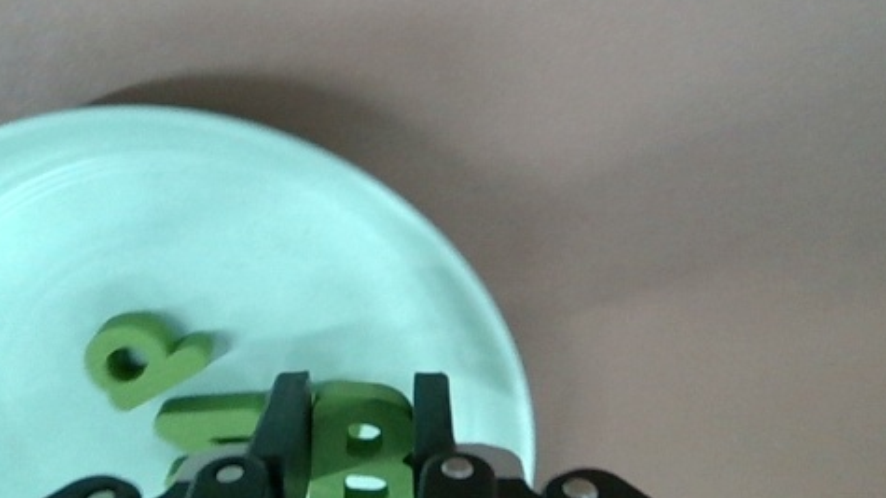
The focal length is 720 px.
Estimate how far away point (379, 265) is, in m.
0.20
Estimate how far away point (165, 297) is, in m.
0.20
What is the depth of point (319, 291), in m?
0.20
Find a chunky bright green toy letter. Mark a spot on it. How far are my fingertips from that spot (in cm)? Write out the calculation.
Where the fingertips would meet: pixel (360, 409), depth ≈ 16.4 cm
Chunky bright green toy letter: pixel (137, 359), depth ≈ 20.9 cm
Forward = object depth − fingertip depth = 20.9 − 16.4 = 4.5 cm
Right of the fingertips ≈ -6.8 cm
Down from the fingertips ≈ 0.2 cm
Straight-line distance = √(forward² + right² + down²) = √(4.5² + (-6.8)² + 0.2²) = 8.2 cm
